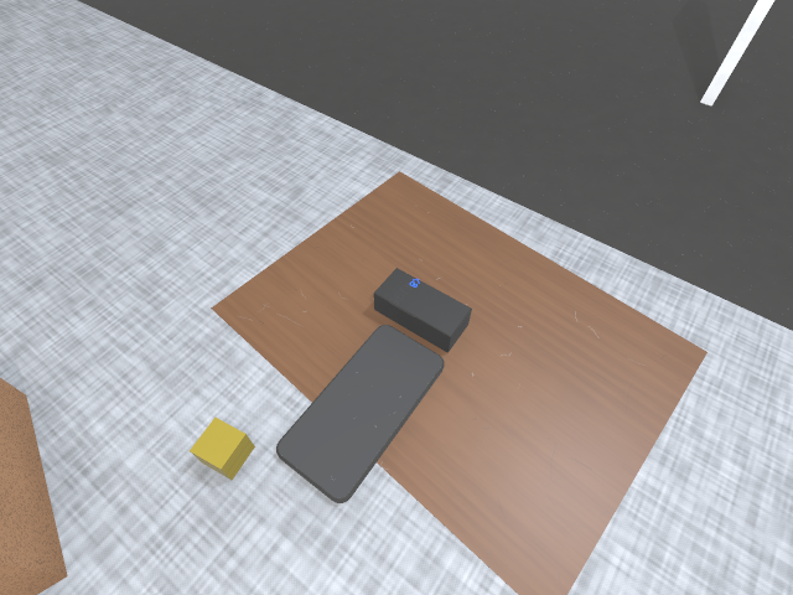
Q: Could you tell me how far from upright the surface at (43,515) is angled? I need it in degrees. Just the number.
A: 0
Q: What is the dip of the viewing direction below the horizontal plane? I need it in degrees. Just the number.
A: 54
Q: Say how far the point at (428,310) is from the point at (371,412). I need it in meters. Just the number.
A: 0.10
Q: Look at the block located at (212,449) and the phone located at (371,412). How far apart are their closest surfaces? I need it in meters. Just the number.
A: 0.02
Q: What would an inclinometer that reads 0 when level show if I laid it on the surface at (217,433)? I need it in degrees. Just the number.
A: 0
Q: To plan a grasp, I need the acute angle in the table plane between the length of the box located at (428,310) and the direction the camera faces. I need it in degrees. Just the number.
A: 56
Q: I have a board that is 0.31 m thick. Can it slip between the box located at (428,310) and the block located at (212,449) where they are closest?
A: No.
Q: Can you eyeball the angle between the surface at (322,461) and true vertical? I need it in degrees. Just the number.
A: 90
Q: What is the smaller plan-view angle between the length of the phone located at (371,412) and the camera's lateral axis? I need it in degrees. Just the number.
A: 55
